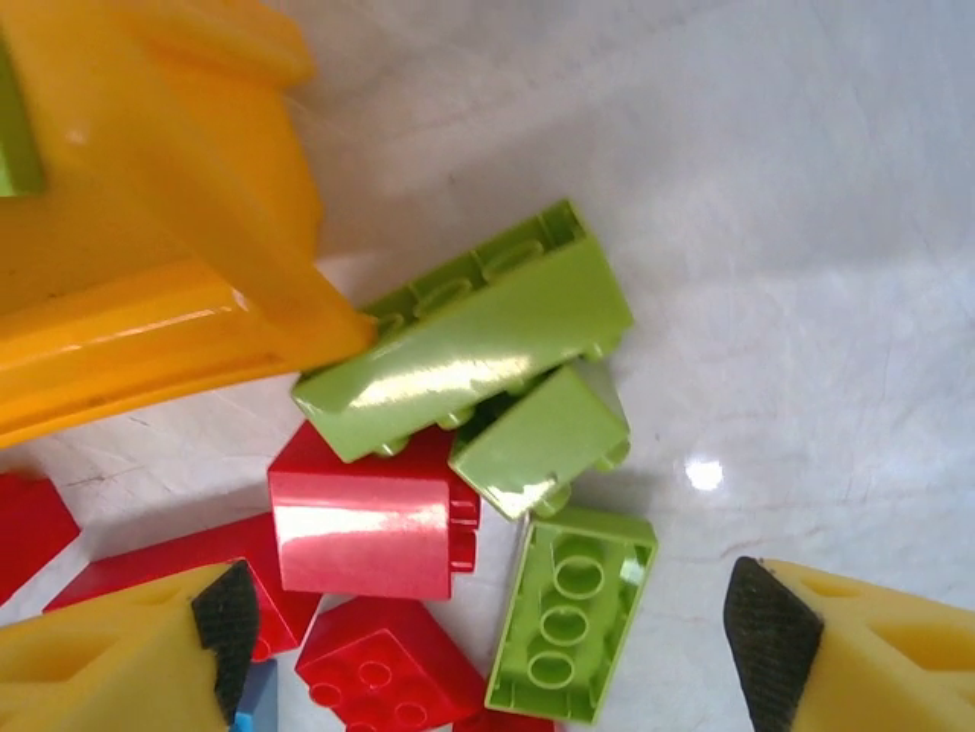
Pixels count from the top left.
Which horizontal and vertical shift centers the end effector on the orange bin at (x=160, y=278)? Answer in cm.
left: 5.5 centimeters / up: 4.2 centimeters

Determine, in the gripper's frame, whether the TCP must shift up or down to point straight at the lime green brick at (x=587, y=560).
down

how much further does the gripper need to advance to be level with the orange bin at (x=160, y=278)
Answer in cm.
2.8 centimeters

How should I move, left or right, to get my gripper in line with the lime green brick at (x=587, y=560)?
right

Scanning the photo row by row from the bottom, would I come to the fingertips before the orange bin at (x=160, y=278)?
yes

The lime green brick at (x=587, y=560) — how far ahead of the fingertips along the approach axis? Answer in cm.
4.4 centimeters

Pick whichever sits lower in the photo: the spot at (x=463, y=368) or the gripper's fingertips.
the gripper's fingertips

